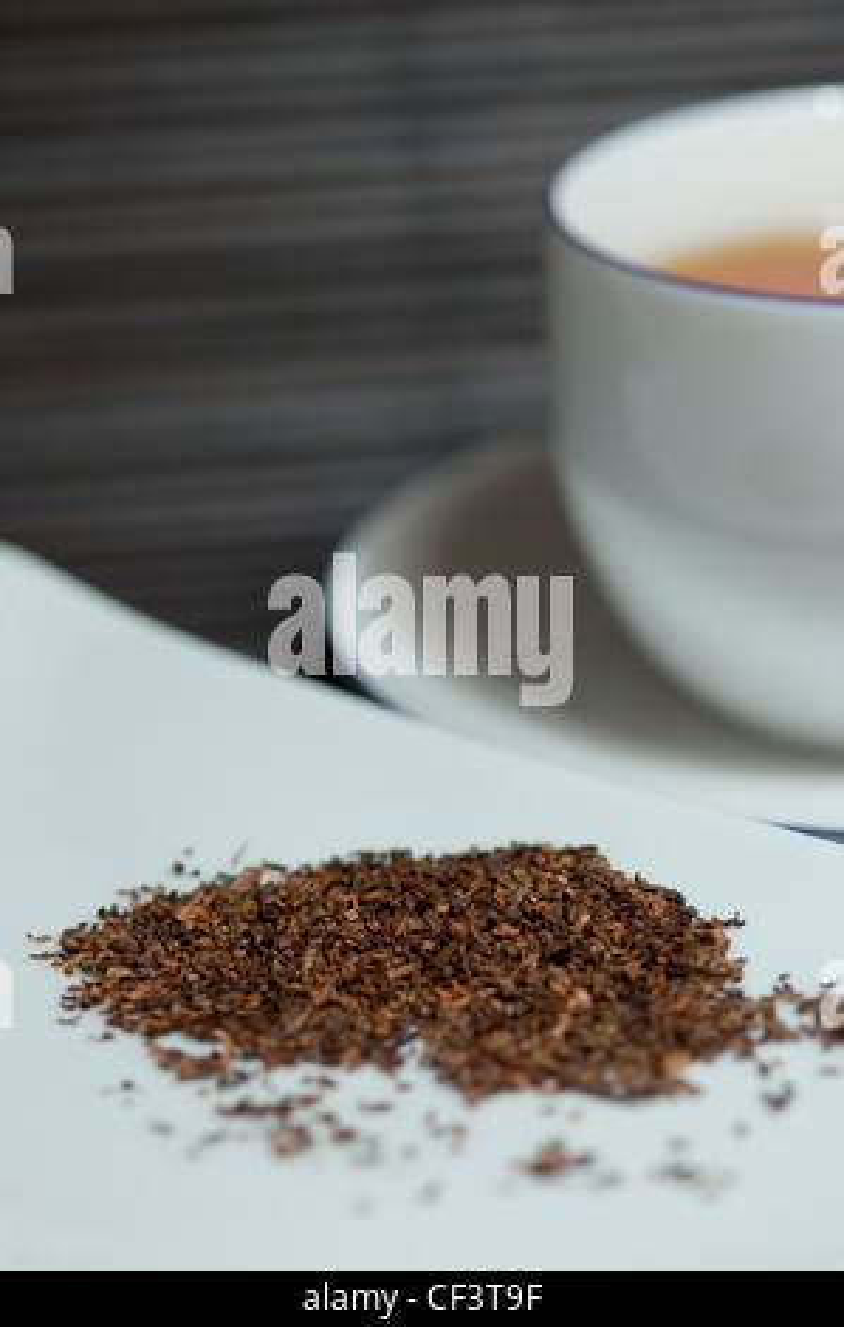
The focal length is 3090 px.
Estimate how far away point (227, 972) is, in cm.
37.1
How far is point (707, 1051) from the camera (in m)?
0.350
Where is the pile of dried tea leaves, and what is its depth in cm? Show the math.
Location: (433, 975)
Endpoints: (55, 958), (811, 1009)
Size in pixels = √((811 − 55)² + (1009 − 958)²) = 758 px
Physical size ≈ 9.0 cm
Distance = focal length × physical size ÷ size in pixels = 3090 × 9.0 ÷ 758 = 36.7 cm
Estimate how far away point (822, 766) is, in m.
0.423
